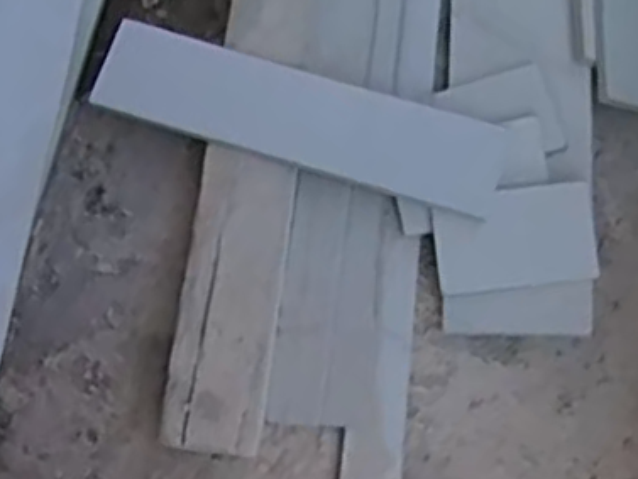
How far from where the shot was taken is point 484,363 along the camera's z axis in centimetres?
59.0

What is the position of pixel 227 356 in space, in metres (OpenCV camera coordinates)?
(-0.052, 0.066, 0.558)

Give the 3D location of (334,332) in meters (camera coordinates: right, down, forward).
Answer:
(0.009, 0.056, 0.584)

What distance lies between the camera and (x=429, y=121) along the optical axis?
582 mm

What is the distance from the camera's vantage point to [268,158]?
0.593 m

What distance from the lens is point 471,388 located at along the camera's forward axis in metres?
0.586

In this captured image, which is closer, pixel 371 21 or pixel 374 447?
pixel 374 447

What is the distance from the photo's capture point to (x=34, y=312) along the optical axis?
597 millimetres

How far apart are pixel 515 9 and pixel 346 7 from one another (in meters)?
0.110

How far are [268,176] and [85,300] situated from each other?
0.135 meters

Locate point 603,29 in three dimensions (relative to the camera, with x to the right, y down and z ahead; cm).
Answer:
(17.9, -13.2, 60.5)

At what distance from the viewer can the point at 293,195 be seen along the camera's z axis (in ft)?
1.955

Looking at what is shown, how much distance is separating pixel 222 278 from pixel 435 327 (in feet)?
0.440

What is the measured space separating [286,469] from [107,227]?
0.611 ft

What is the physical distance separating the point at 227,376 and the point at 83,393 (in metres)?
0.095

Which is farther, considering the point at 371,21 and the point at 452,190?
the point at 371,21

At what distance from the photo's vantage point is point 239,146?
59.3 cm

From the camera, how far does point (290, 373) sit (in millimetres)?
584

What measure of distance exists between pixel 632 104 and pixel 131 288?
33.2 cm

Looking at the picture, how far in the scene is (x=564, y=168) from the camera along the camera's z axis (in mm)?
583
